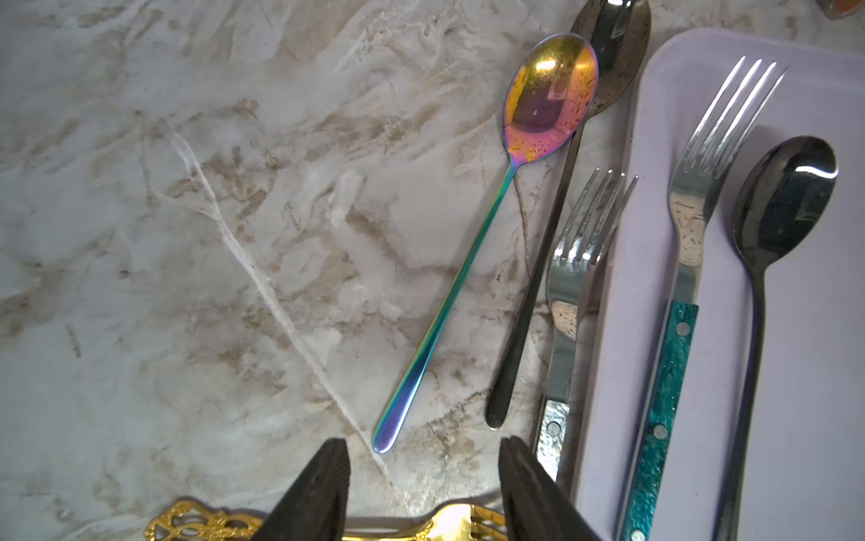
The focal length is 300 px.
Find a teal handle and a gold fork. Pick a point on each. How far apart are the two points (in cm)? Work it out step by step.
Teal handle: pixel (394, 414), depth ≈ 15.2 cm
Gold fork: pixel (190, 521), depth ≈ 15.0 cm
Gap in the image plane ≈ 11.3 cm
Depth gap = 15.2 - 15.0 = 0.2 cm
Distance = √(gap in the image plane² + depth gap²) = √(11.3² + 0.2²) = 11.3 cm
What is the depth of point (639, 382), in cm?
14.9
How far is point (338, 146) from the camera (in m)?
0.163
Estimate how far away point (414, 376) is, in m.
0.153
